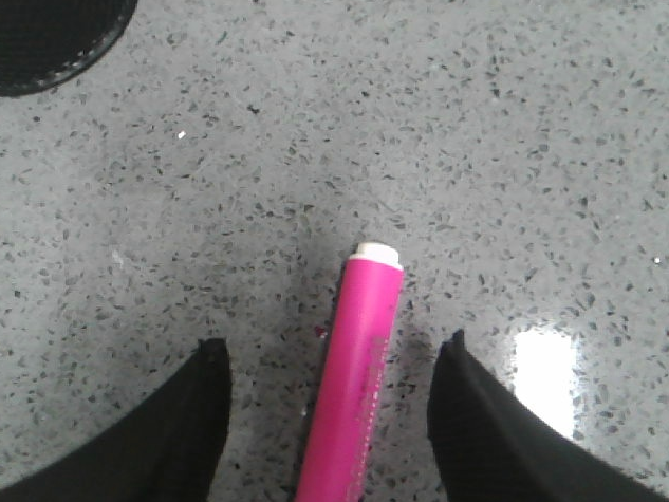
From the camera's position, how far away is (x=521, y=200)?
0.484 feet

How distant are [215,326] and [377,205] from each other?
5.8 centimetres

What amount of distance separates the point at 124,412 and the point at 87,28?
0.120 metres

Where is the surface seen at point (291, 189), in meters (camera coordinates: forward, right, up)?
(0.156, -0.013, 0.019)

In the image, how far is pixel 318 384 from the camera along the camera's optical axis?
5.65 inches

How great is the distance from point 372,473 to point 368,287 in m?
0.048

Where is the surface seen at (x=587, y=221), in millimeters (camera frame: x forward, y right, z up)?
(144, 69, 8)

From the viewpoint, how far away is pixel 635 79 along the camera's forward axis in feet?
0.498

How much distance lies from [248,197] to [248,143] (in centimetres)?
1.8

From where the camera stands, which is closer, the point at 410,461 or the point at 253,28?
the point at 410,461

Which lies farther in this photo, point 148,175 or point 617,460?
point 148,175

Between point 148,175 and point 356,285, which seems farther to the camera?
point 148,175

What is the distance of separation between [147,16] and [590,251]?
0.521ft

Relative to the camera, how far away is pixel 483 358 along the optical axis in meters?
0.140

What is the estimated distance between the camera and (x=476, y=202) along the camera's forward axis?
0.489ft

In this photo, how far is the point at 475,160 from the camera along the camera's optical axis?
152mm

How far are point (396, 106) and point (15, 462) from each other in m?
0.149

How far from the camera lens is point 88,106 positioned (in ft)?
0.561

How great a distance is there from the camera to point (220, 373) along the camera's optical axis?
100mm

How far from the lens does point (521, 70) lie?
0.157 m

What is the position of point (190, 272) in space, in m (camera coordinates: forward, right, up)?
(0.154, -0.042, -0.006)
